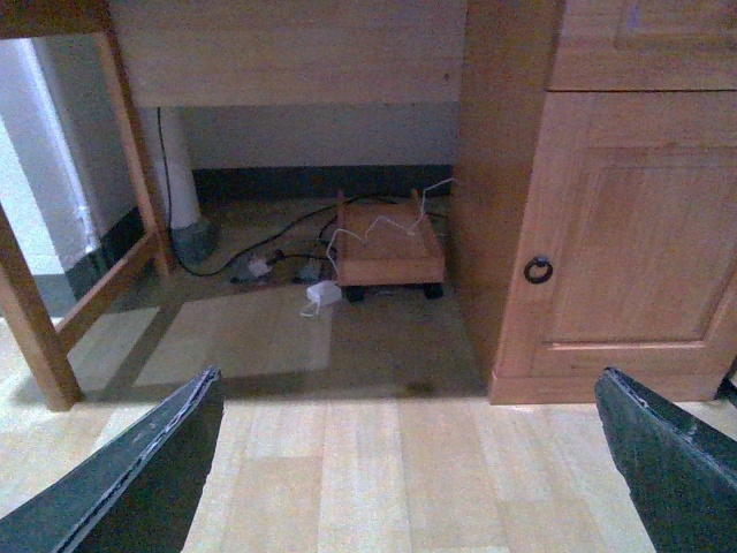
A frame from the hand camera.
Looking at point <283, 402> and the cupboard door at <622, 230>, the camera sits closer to the cupboard door at <622, 230>.
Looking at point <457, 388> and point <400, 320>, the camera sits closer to point <457, 388>.
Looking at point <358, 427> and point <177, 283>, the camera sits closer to point <358, 427>.
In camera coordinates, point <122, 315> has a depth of 110.3 centimetres.
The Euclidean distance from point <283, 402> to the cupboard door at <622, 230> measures 63.5 centimetres.
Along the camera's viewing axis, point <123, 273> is 108.1 centimetres out.
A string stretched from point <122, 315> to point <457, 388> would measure 80.8 centimetres.
